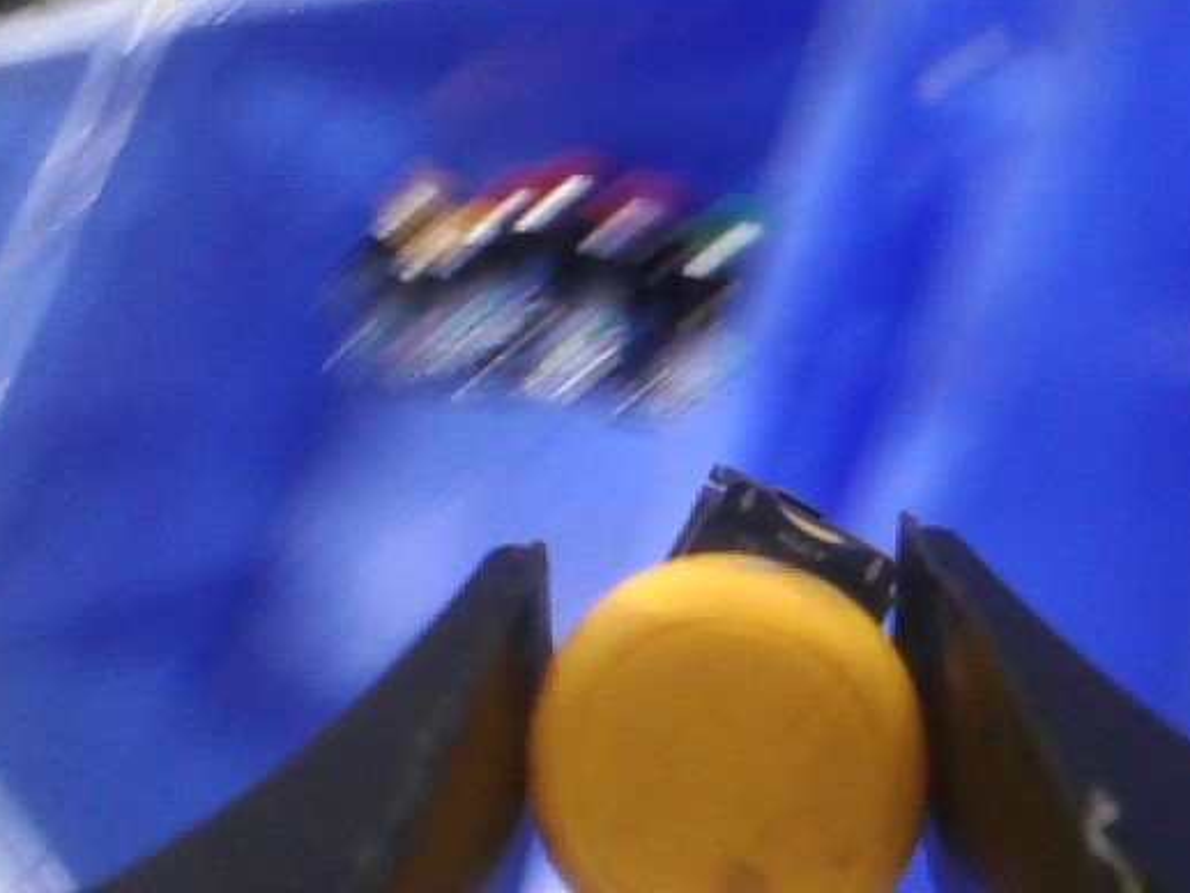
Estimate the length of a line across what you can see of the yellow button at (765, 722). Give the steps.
Real span ≈ 3.5 cm
Opposite edges: (532, 722), (921, 722)
Span in pixels = 921 - 532 = 389 px
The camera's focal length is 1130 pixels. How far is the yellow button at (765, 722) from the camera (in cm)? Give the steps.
Distance = focal length · real span / span in pixels = 1130 · 3.5 / 389 = 10.2 cm
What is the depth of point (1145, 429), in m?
0.266
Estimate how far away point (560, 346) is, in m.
0.447
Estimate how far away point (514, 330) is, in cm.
46.1
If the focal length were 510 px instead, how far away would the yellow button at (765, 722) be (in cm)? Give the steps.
Distance = focal length · real span / span in pixels = 510 · 3.5 / 389 = 4.6 cm
